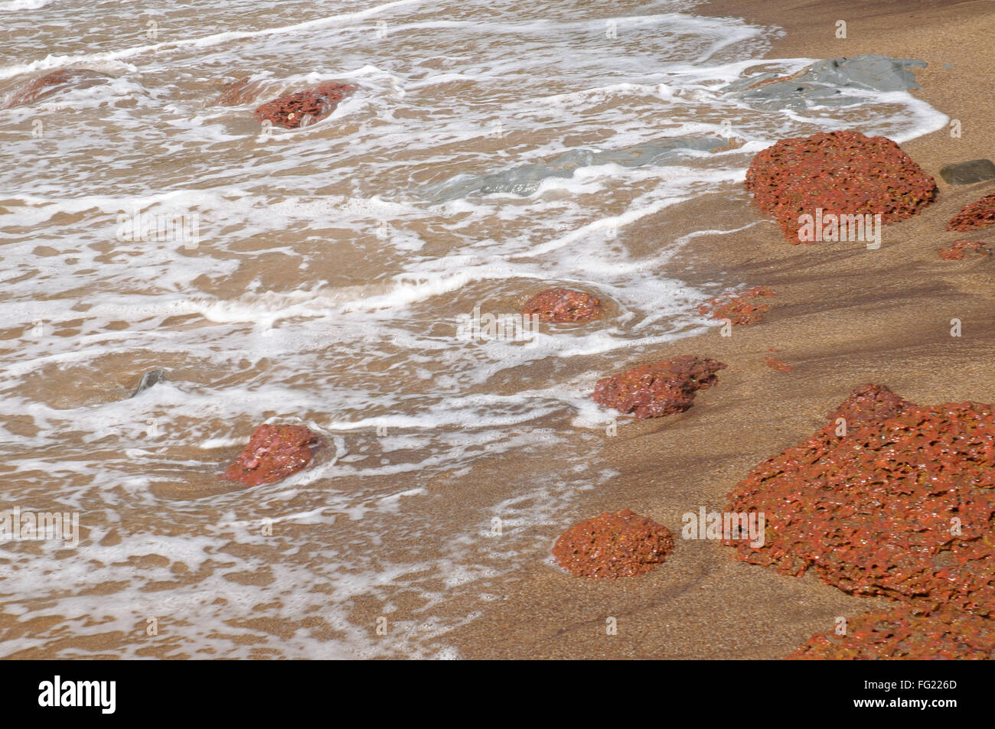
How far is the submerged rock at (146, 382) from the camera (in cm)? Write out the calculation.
Endpoints: (130, 396), (166, 376)
Actual span ≈ 26.0 cm
Apparent span = sqrt((166 - 130)^2 + (396 - 376)^2) = 41 px
Focal length ≈ 810 px
Depth = focal length * actual span / apparent span = 810 * 26.0 / 41 = 513.7 cm
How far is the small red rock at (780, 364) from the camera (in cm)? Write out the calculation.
Endpoints: (765, 360), (792, 368)
Actual span ≈ 15.0 cm
Apparent span = sqrt((792 - 765)^2 + (368 - 360)^2) = 28 px
Depth = focal length * actual span / apparent span = 810 * 15.0 / 28 = 433.9 cm
